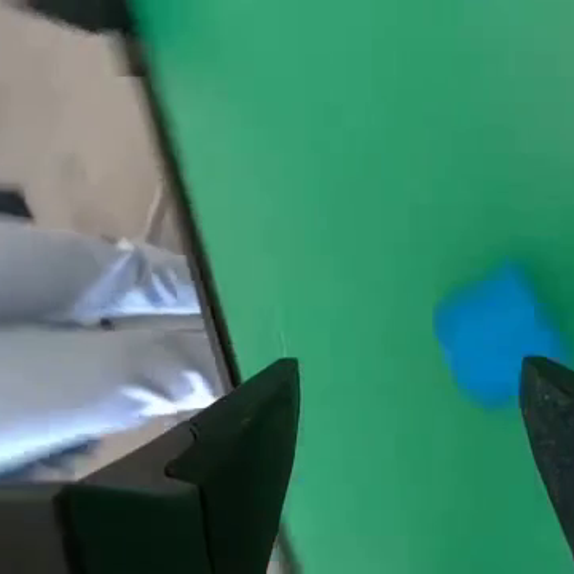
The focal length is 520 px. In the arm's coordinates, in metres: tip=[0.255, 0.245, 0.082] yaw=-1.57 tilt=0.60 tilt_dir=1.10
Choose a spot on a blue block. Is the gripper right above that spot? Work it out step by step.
Blue block: pixel (491, 327)
Where the gripper would land: (500, 329)
Gap right in the image ≈ -0.003 m
Gap up in the image ≈ 0.000 m
Image right, in the arm's axes = (cos(yaw), sin(yaw)) = (cos(-1.57), sin(-1.57)) = (0.001, -1.000)
Image up, in the arm's axes = (-sin(yaw), cos(yaw)) = (1.000, 0.001)
Move = gap right × image right + gap up × image up = -0.003 × (0.001, -1.000) + 0.000 × (1.000, 0.001) = (0.000, 0.003) m
Goal = tip + move = (0.255, 0.245) + (0.000, 0.003) = (0.255, 0.248) m
Distance to move = √(0.000² + 0.003²) = 0.003 m
Lined up (within 0.02 m)? 0.003 < 0.02, so yes
